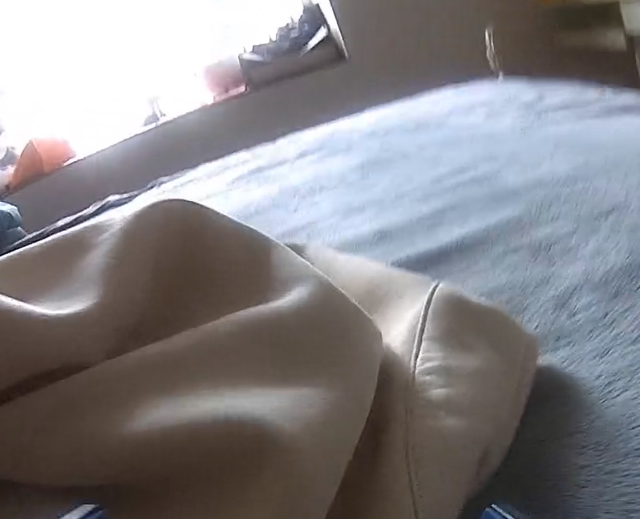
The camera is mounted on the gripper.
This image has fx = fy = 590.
how far past point (378, 347) is point (311, 229), depth-wise
In millimetres, please.
=> 371 mm
Depth estimate for point (358, 365), please. In millimetres, please.
=> 180 mm
Is point (204, 336) nearer to the camera than point (103, 424), or the other way round?
=> Point (103, 424)
How far is point (352, 11) to point (103, 424) in millimetres?
=> 1964 mm
Estimate the true distance between point (204, 336) and point (378, 347). In millimetres, please.
=> 58 mm
